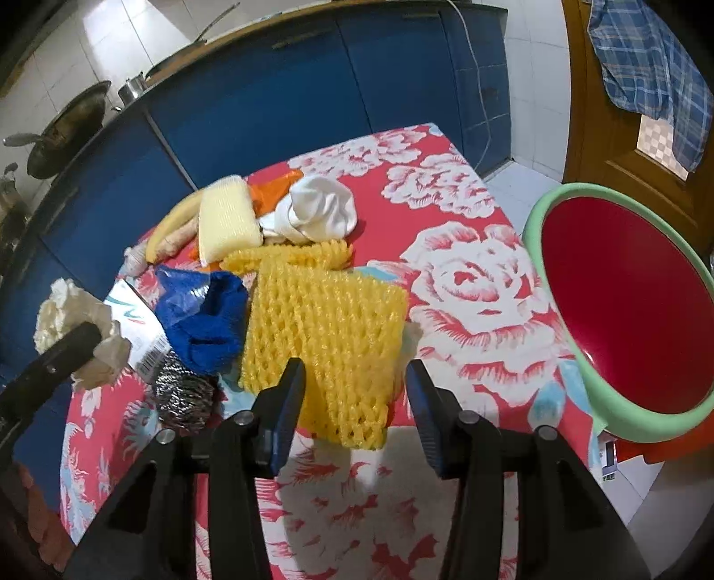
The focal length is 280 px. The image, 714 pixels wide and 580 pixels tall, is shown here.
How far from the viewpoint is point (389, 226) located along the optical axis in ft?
0.67

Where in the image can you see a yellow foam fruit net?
(321,326)

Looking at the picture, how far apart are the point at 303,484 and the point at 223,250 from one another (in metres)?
0.18

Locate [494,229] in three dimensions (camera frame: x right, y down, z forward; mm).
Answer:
(99, -47, 173)

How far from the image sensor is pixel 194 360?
0.409 feet

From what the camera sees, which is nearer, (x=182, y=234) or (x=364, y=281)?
(x=364, y=281)

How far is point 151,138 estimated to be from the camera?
37.4 centimetres

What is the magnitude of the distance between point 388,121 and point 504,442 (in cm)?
79.8

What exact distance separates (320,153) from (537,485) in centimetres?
39.3

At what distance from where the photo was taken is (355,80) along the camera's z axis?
53.3 centimetres

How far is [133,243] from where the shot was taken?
1.551 ft

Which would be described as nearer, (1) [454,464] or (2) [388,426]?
(1) [454,464]

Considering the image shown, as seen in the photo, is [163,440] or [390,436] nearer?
[163,440]

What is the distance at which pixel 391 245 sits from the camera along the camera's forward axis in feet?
0.63

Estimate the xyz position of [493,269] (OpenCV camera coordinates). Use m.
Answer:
(0.087, -0.016, 0.155)

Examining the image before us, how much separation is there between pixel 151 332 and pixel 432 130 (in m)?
0.38

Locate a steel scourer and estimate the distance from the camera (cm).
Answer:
[183,397], 12.6 cm

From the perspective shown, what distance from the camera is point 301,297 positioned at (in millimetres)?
132

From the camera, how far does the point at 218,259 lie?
0.657 feet
